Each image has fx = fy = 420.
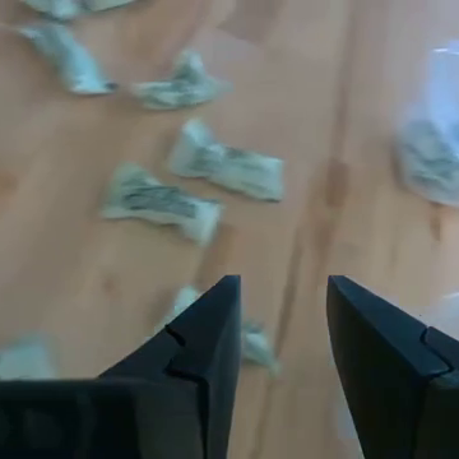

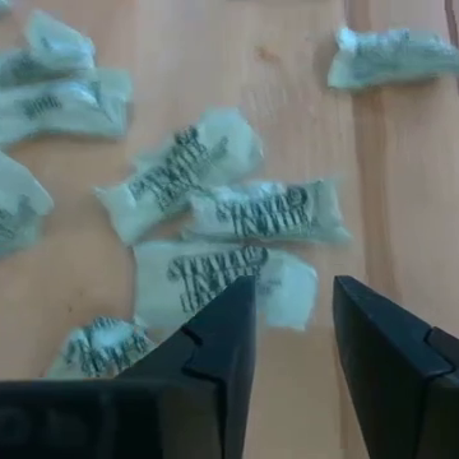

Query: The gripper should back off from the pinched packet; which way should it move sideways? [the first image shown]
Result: right
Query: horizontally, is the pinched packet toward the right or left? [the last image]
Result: right
